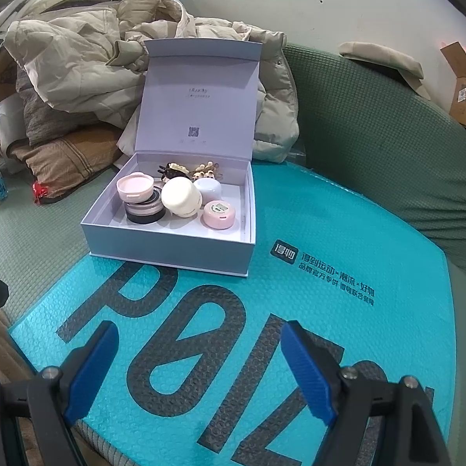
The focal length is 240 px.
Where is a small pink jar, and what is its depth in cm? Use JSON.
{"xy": [219, 214], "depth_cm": 34.2}
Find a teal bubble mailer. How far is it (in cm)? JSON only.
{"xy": [240, 339], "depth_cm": 25.1}
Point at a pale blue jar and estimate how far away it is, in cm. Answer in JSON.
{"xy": [208, 187], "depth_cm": 36.8}
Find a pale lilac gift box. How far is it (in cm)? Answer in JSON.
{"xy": [162, 251], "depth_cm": 28.9}
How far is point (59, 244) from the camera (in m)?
0.333
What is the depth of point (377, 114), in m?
0.351
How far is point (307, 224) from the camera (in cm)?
38.2
